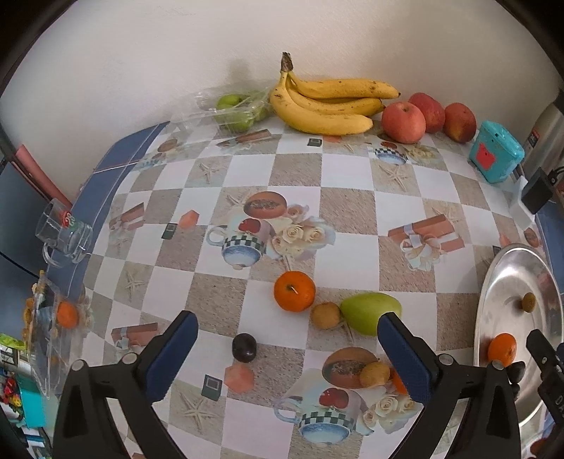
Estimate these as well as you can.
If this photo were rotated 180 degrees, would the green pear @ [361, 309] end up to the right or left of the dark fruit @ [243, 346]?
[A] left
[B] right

[A]

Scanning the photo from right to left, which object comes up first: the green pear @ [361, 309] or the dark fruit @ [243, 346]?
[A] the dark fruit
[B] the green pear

[B]

